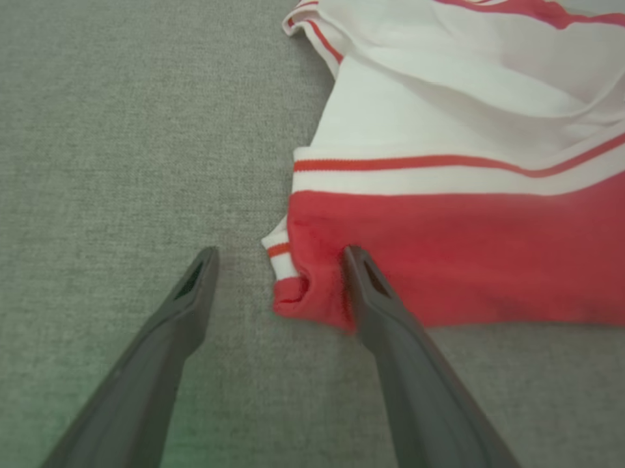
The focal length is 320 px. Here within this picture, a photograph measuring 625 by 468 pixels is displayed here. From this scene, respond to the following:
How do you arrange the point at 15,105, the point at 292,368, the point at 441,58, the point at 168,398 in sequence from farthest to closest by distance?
the point at 441,58 > the point at 15,105 > the point at 292,368 > the point at 168,398

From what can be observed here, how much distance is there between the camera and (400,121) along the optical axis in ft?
0.447

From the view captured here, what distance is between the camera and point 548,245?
12.4 centimetres

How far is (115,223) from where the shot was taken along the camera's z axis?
0.329ft

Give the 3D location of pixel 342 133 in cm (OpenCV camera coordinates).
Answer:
(1.2, -4.0, 12.9)

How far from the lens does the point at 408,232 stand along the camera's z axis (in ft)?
0.380

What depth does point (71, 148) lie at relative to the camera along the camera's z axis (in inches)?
4.40

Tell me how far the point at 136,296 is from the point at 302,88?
0.381 ft

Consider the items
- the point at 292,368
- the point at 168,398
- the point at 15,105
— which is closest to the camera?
the point at 168,398

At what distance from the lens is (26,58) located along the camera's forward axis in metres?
0.134

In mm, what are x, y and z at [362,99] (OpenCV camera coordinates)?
(21, -57, 138)

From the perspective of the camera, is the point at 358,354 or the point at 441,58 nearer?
the point at 358,354

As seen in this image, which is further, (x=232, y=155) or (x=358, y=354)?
(x=232, y=155)

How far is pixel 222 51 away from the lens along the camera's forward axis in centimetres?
15.6

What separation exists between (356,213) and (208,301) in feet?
0.194

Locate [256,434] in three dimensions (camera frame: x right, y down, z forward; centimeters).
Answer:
(-1.5, 5.5, 8.2)

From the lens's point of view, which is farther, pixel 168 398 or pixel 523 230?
pixel 523 230

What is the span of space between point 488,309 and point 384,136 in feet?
0.246

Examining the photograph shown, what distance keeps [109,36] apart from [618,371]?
0.853ft

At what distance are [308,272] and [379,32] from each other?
13.1 centimetres

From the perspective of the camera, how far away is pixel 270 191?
0.117m

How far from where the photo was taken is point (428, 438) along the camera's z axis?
5.8cm

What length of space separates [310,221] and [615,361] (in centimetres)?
11.8
